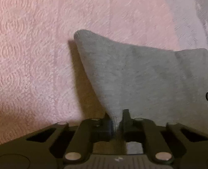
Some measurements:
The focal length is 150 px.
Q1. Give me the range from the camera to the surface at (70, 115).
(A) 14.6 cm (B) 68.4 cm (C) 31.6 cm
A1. (A)

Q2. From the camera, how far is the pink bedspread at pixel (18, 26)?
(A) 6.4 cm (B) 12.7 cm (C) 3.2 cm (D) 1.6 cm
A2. (B)

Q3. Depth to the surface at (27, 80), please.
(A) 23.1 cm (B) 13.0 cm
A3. (B)

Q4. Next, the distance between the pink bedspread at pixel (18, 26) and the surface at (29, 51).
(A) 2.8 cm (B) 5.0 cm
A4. (A)

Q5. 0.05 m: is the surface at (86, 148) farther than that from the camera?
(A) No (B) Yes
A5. (B)

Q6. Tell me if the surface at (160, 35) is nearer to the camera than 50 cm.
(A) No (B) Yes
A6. (B)

